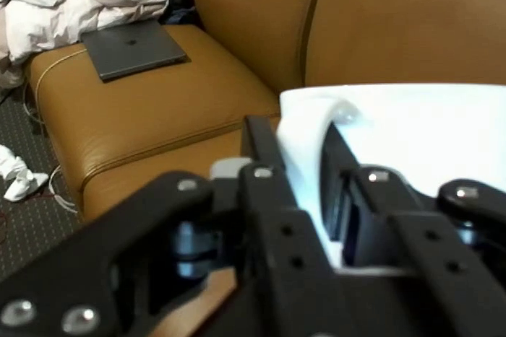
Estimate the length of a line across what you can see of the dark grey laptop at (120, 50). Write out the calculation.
True span ≈ 22.6 cm
Edges: (90, 59), (172, 37)
Span in the image = sqrt((172 - 90)^2 + (59 - 37)^2) = 85 px
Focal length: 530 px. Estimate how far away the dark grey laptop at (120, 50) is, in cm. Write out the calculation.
Depth = focal length * true span / span in the image = 530 * 22.6 / 85 = 140.9 cm
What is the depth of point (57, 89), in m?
1.343
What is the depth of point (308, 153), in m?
0.152
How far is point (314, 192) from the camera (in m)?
0.152
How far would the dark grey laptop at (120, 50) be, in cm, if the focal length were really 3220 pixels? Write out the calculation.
Depth = focal length * true span / span in the image = 3220 * 22.6 / 85 = 856.1 cm
